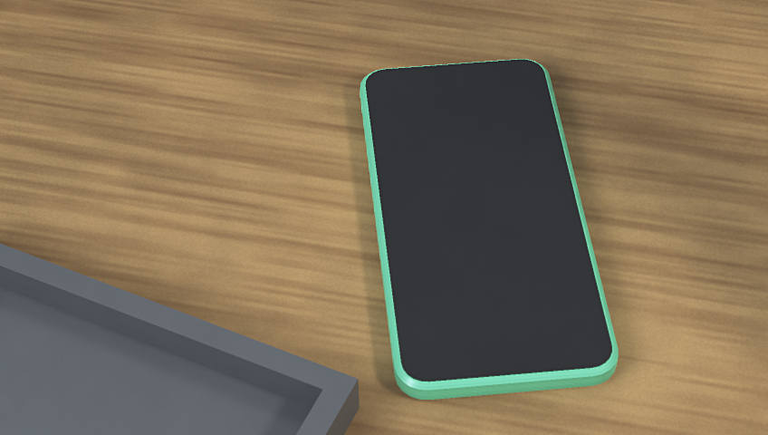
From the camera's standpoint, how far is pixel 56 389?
1.476 feet

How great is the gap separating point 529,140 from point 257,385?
0.436 feet

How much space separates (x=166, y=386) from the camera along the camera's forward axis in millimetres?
450

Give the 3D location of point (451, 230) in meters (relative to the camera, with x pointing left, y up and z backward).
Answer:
(-0.022, -0.004, -0.484)

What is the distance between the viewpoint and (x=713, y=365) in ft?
1.500

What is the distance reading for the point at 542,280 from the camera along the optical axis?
470mm

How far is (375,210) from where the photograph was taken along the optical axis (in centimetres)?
49.2

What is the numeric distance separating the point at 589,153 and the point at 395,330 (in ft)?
0.353

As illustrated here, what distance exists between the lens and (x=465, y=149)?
0.509 metres

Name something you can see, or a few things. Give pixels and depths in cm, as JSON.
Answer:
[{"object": "phone", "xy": [482, 233], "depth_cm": 48.3}]

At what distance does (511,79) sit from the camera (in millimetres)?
532

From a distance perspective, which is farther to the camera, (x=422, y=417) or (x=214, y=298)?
(x=214, y=298)

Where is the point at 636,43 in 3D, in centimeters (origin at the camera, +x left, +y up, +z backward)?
(-9.5, 6.5, -55.6)

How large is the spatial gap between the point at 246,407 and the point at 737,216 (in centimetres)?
17.8

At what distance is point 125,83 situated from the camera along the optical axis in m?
0.544

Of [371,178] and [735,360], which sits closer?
[735,360]

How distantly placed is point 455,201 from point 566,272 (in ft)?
0.151
